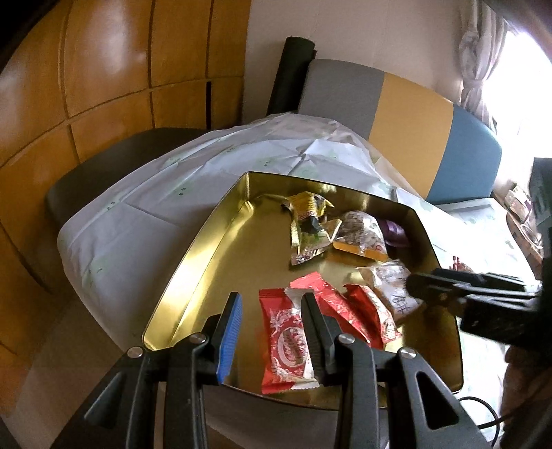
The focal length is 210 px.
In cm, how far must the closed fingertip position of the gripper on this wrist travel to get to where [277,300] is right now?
4.5

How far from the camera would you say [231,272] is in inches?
9.20

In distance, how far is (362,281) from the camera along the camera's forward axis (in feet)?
0.768

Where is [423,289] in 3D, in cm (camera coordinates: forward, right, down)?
(11.6, 10.6, 3.4)

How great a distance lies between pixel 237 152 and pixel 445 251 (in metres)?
0.476

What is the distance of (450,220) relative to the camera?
1.242 ft

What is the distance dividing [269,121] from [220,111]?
56.9 centimetres

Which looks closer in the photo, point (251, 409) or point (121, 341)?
point (251, 409)

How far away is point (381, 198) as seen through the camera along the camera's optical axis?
0.935 feet

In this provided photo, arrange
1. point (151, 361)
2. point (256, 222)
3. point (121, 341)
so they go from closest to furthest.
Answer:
point (151, 361) < point (121, 341) < point (256, 222)

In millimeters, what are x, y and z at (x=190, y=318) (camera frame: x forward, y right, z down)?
(189, -78, 76)

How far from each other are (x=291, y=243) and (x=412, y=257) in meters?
0.181

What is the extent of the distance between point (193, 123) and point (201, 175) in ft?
2.652

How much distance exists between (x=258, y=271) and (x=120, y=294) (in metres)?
0.169

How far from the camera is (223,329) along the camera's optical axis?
80 millimetres

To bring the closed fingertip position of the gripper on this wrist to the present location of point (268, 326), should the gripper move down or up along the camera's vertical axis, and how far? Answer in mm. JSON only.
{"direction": "down", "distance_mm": 34}

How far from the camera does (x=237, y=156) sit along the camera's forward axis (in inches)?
16.98

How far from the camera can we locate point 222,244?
26.2 centimetres

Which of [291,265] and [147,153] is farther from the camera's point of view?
[147,153]

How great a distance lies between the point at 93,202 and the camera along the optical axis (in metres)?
0.310

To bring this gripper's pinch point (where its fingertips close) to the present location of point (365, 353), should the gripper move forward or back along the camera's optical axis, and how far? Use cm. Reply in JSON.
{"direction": "back", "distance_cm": 6.8}

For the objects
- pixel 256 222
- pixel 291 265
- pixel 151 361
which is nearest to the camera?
pixel 151 361

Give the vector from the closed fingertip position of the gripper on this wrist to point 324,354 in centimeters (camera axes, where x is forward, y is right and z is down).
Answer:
(-6.2, 2.0, 0.7)

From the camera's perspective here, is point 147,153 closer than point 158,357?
No

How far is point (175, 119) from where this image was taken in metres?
0.827

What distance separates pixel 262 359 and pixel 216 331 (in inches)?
4.55

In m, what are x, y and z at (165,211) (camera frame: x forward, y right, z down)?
(0.304, -0.164, -0.047)
